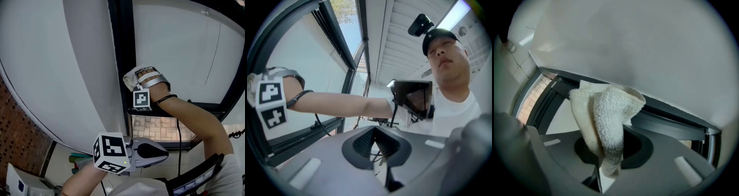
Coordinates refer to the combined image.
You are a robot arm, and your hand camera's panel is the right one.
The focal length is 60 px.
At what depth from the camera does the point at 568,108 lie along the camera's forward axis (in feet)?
0.659

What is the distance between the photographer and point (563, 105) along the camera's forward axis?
203 mm

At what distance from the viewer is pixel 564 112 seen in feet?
0.631
